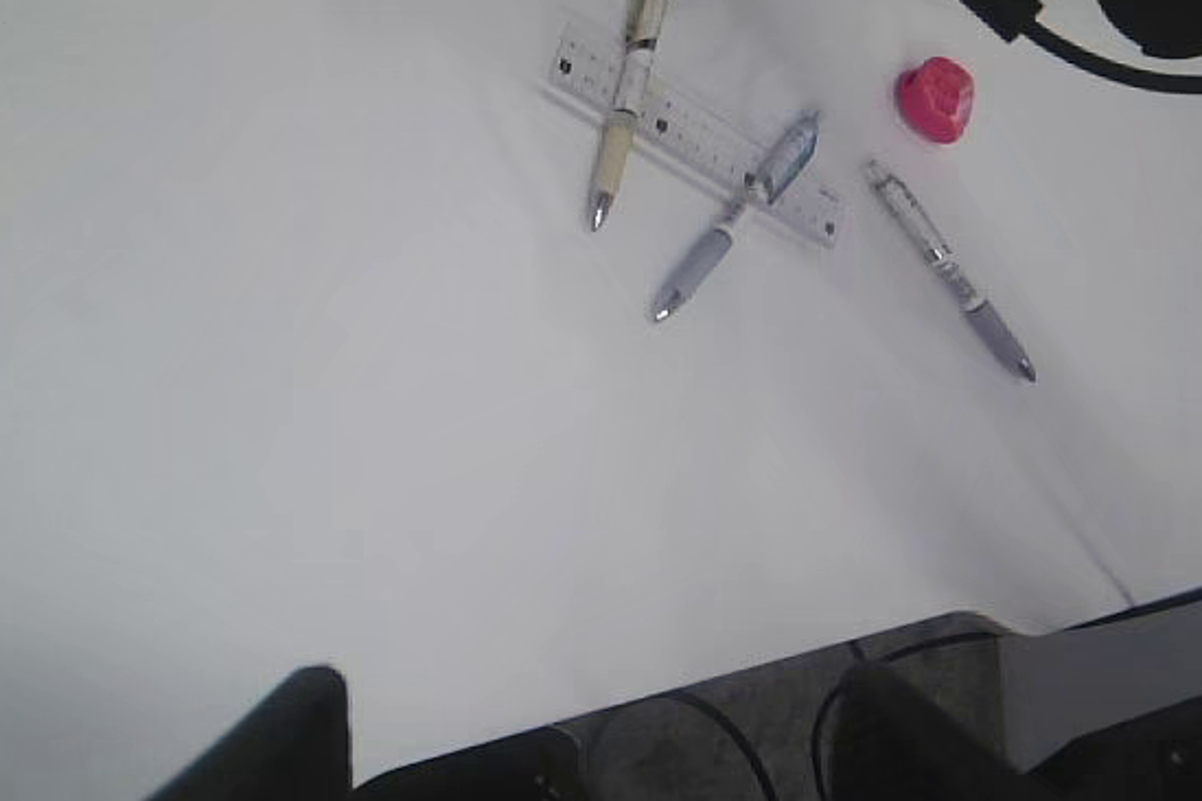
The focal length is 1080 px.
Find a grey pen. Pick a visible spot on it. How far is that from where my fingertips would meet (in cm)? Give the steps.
Where the fingertips would meet: at (595, 742), depth ≈ 12.0 cm
Grey pen: at (979, 314), depth ≈ 58.3 cm
Ahead = object depth − fingertip depth = 58.3 − 12.0 = 46.3 cm
Right of the fingertips ≈ 21.5 cm
Down from the fingertips ≈ -10.9 cm
Distance = √(ahead² + right² + down²) = √(46.3² + 21.5² + (-10.9)²) = 52.2 cm
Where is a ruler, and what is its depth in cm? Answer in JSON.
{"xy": [677, 128], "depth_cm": 49.7}
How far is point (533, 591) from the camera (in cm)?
43.7
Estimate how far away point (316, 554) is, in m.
0.393
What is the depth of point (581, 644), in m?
0.446
